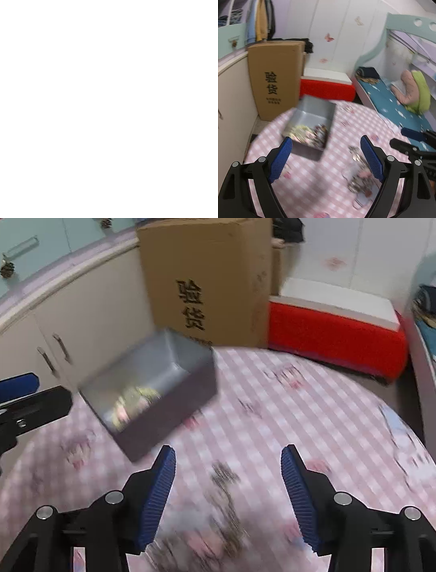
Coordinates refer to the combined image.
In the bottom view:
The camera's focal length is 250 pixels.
Prompt: When you look at this photo, can you tell me which of the two, the red-and-white box at column 337, row 336 or the spot at pixel column 310, row 449, is positioned farther away from the camera that took it?
Response: The red-and-white box at column 337, row 336 is the farther one.

Prompt: Need the farther of the tall cardboard carton at column 208, row 280 and the spot at pixel column 329, row 416 from the camera.
Response: The tall cardboard carton at column 208, row 280 is more distant.

Prompt: Along the viewing direction, how far away is the spot at pixel column 410, row 365? Use m.
Response: Close to 1.159 meters.

